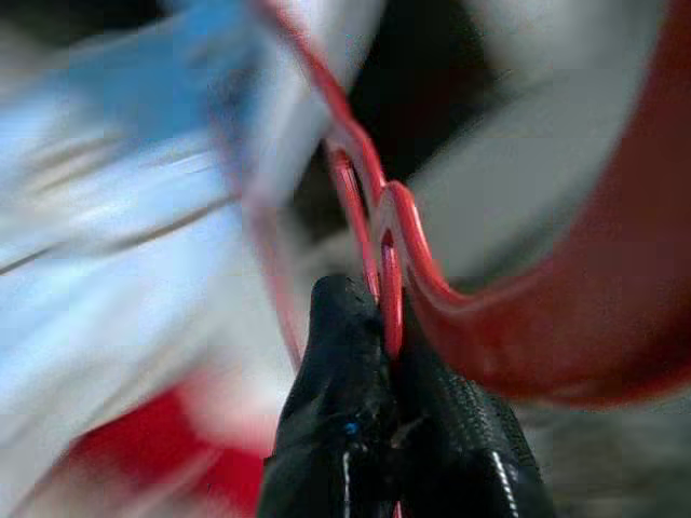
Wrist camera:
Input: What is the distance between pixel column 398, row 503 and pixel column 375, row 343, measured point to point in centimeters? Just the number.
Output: 2.3
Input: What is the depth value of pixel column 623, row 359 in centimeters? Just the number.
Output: 6.1
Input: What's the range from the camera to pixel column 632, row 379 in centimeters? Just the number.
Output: 6.1
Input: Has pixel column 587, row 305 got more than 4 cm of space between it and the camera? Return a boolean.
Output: True
